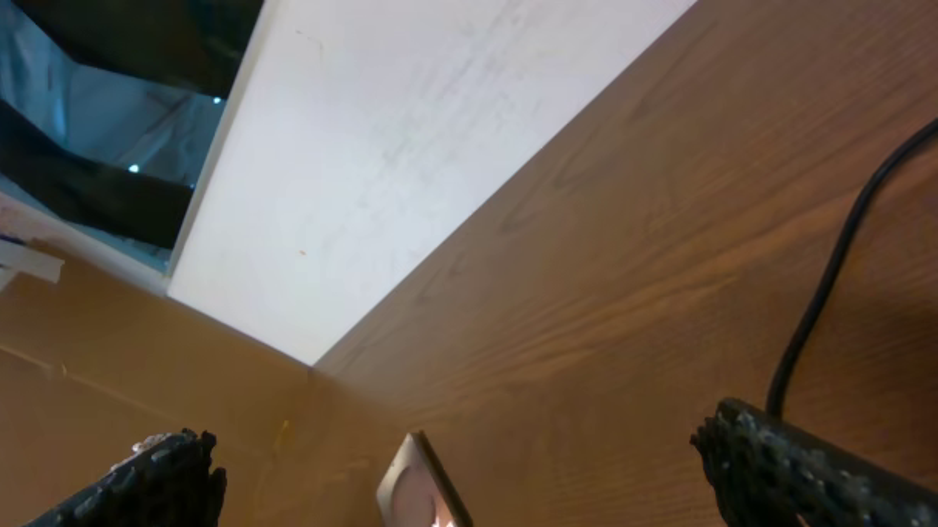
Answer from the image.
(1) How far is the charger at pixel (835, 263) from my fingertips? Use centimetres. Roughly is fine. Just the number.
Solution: 23
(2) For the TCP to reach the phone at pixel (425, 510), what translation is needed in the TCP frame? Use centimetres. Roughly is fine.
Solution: 1 to the left, 28 down, 23 forward
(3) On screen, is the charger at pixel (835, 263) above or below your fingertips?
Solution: above
